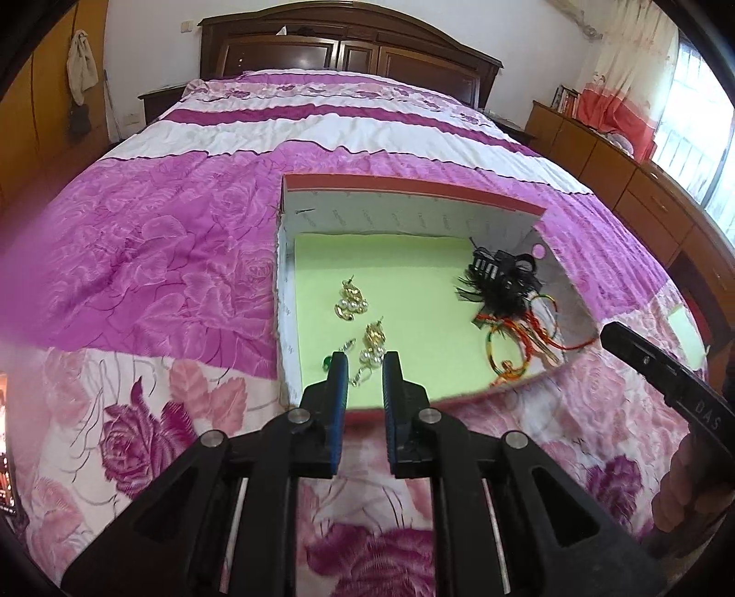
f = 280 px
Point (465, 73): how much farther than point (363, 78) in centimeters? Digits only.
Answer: 27.9
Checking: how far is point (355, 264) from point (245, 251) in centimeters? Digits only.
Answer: 10.6
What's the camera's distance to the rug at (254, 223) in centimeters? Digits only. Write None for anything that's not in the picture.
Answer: None
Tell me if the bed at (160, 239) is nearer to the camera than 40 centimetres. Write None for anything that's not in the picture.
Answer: Yep.
